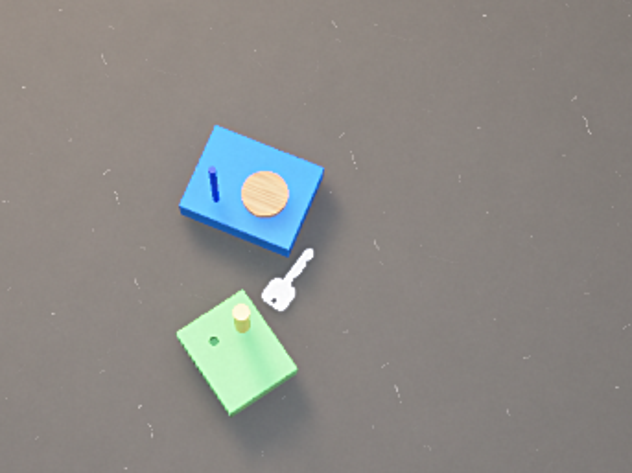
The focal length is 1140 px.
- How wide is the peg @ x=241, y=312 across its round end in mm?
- approximately 11 mm
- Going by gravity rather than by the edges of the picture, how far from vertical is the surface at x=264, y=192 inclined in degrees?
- approximately 90 deg
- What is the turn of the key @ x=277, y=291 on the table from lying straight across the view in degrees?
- approximately 54 deg
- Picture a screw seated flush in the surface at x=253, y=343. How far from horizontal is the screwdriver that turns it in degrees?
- approximately 89 deg
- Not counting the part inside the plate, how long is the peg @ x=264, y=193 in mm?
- approximately 6 mm
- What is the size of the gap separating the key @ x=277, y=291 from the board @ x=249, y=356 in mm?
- approximately 10 mm
